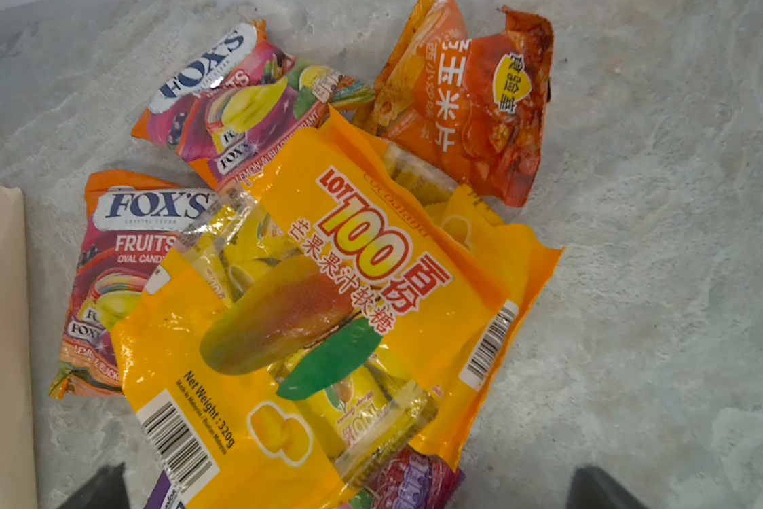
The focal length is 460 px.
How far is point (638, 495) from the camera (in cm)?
25.9
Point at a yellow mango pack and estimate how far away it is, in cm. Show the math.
Pixel: (296, 341)
Edges: (162, 460), (427, 214)
Size in pixels = √((427 − 162)² + (460 − 214)²) = 362 px
Actual size ≈ 16.7 cm
Depth = focal length × actual size ÷ size in pixels = 460 × 16.7 ÷ 362 = 21.2 cm
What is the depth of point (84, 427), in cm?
31.8
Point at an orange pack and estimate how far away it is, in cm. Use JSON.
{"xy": [459, 106], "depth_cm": 27.2}
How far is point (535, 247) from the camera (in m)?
0.260
